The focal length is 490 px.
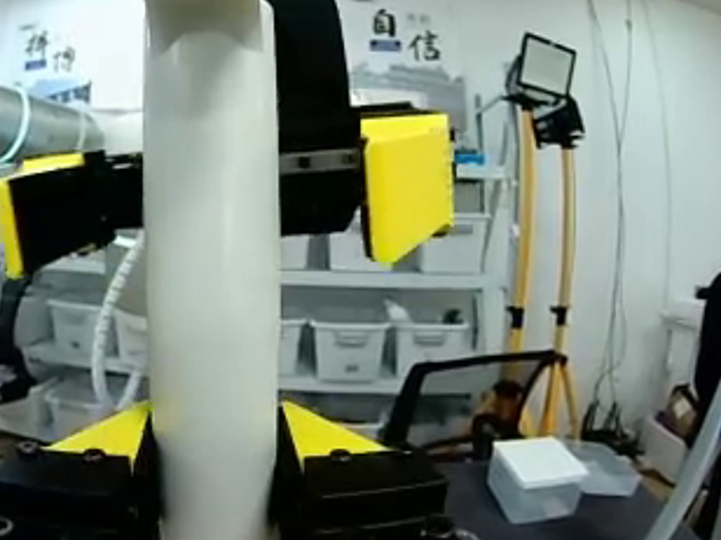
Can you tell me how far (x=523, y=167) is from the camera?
70.38 inches

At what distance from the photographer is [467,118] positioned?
2385mm

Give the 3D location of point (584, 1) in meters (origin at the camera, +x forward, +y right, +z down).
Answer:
(2.402, 1.434, -1.480)

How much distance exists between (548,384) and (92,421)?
77.65 inches

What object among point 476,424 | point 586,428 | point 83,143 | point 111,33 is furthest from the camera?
point 586,428

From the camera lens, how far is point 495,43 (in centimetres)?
238.0

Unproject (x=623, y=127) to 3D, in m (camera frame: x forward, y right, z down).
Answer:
(2.446, 1.549, -0.734)

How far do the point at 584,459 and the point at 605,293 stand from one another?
2.056 meters

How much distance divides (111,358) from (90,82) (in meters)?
1.533

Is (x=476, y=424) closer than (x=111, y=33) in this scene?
Yes

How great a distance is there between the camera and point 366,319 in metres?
2.139

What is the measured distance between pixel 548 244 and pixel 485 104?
0.765m

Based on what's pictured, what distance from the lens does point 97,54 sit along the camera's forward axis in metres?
2.252

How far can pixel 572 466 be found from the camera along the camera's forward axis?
588 millimetres

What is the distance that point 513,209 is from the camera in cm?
185.9

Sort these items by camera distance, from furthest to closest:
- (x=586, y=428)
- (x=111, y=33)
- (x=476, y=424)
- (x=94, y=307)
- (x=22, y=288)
(x=586, y=428)
(x=111, y=33)
(x=94, y=307)
(x=22, y=288)
(x=476, y=424)

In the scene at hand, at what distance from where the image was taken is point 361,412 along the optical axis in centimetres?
209.8

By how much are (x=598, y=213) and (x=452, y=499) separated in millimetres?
2237

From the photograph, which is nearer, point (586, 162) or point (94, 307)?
point (94, 307)

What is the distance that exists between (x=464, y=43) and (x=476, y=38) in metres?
0.077

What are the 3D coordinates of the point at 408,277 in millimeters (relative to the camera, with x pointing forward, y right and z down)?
(1901, 186, 28)

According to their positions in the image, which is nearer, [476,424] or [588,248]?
[476,424]

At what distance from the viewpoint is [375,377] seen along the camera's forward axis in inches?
74.31
